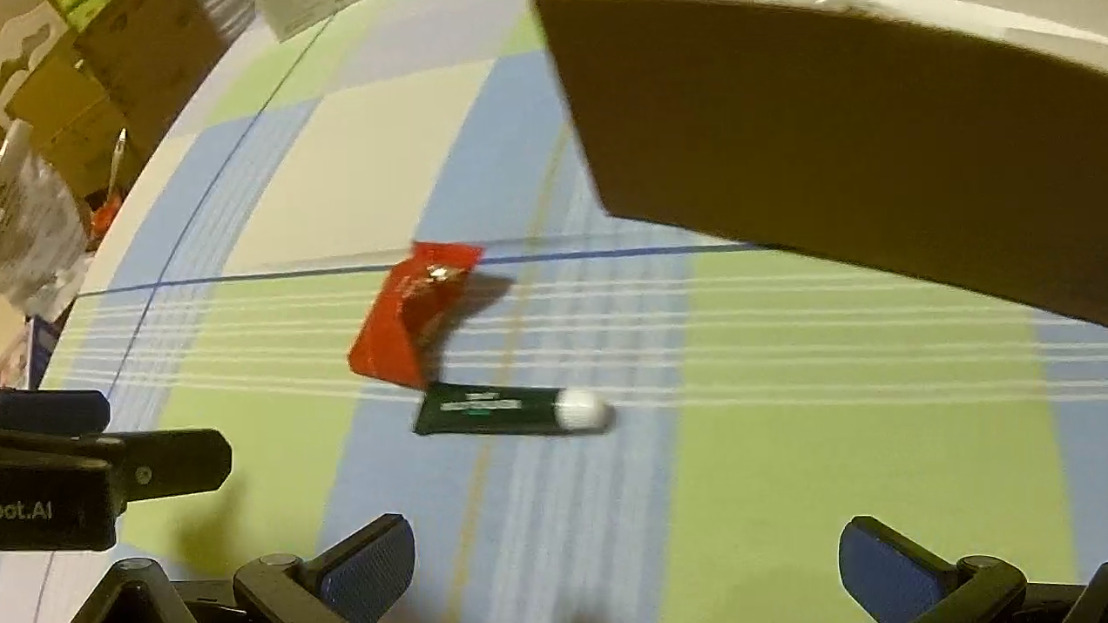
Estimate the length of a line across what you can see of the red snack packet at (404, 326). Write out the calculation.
Actual size: about 6.8 cm
Opposite edges: (382, 379), (440, 243)
Apparent size = sqrt((440 - 382)^2 + (379 - 243)^2) = 148 px
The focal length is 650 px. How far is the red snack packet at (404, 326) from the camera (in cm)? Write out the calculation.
Depth = focal length * actual size / apparent size = 650 * 6.8 / 148 = 29.9 cm
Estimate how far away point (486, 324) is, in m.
0.290
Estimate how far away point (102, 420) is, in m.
0.203
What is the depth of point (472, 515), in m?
0.243
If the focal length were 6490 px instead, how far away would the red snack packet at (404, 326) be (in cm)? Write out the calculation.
Depth = focal length * actual size / apparent size = 6490 * 6.8 / 148 = 298.2 cm
